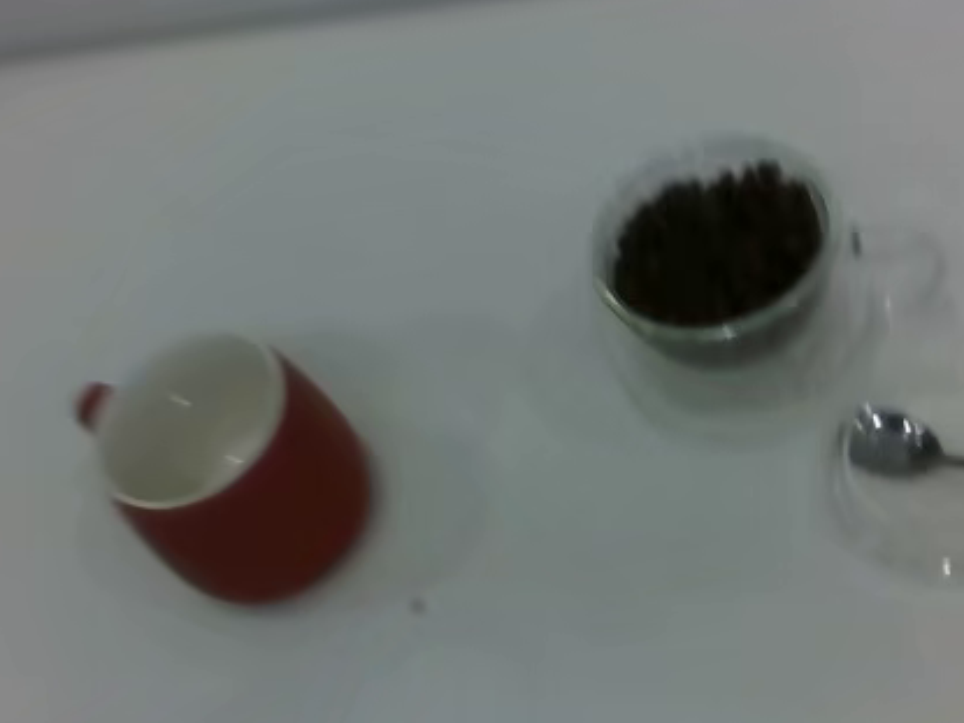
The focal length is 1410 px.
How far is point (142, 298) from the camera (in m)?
0.69
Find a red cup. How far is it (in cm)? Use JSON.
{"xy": [291, 491], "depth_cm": 53.0}
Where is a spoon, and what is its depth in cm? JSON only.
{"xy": [890, 445], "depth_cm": 52.3}
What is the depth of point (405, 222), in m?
0.66
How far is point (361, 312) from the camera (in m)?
0.64
